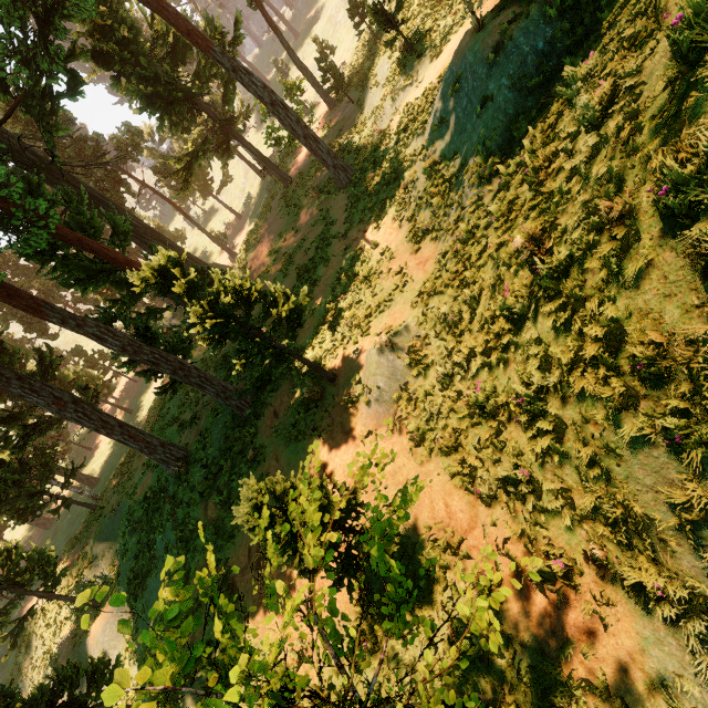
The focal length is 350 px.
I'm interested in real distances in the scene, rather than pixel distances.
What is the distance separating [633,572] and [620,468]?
1124mm

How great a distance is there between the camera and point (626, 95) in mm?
4230

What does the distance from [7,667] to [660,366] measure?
41001 mm

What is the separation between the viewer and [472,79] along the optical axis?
9836 millimetres

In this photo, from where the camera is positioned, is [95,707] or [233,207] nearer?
[95,707]

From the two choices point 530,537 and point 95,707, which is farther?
point 95,707

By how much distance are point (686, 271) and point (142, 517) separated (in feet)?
76.5

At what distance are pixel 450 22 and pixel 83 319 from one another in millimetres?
19470

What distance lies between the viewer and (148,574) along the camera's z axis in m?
16.1

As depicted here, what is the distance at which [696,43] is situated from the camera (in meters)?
3.17

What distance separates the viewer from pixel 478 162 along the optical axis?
357 inches

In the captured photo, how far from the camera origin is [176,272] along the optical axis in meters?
8.47

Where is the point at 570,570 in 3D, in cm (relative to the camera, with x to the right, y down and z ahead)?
(304, 304, 498)

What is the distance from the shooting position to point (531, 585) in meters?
5.39

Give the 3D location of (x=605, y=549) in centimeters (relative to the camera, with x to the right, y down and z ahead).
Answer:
(318, 247, 447)

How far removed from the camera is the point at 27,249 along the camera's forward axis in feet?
31.9

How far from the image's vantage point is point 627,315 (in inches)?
150

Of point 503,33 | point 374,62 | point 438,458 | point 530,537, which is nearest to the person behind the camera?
point 530,537

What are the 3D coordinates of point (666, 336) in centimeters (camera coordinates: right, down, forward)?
(292, -16, 331)

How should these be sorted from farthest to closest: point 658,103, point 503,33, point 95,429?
point 95,429, point 503,33, point 658,103

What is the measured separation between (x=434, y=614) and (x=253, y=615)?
16.9 feet

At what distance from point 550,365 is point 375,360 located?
4.81 m

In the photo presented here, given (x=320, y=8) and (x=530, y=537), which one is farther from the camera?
(x=320, y=8)
